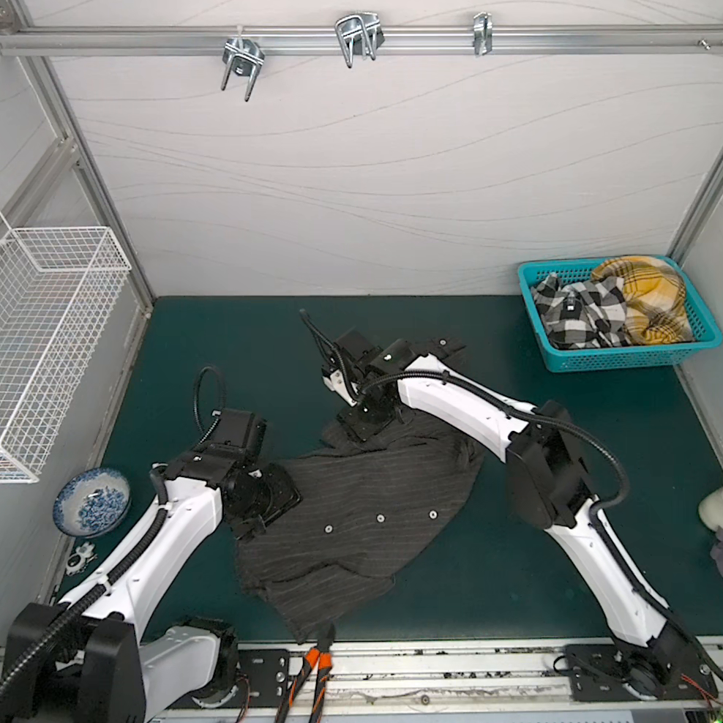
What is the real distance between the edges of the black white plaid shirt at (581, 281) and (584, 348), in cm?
16.2
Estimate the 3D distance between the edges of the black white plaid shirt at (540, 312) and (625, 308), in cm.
17.5
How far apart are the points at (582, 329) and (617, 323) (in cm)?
8.4
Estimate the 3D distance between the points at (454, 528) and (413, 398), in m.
0.303
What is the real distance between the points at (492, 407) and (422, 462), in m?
0.334
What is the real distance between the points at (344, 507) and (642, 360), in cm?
66.5
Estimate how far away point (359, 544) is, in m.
0.852
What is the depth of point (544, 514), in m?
0.603
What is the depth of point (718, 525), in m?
0.871
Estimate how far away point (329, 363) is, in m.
0.812
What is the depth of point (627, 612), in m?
0.644
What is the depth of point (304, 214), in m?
1.101
